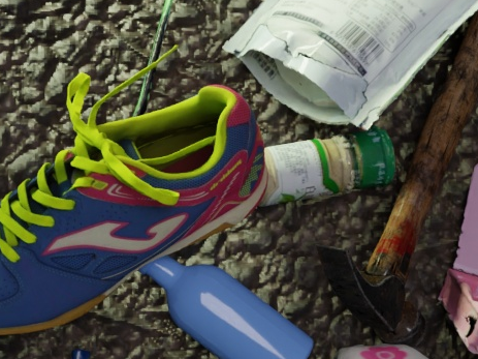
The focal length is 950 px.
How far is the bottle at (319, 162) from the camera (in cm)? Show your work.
Edges: (266, 179), (395, 156)
Physical size ≈ 8.9 cm
Size in the image = √((395 - 266)² + (179 - 156)²) = 131 px
Distance from the camera = focal length · physical size / size in the image = 950 · 8.9 / 131 = 64.5 cm
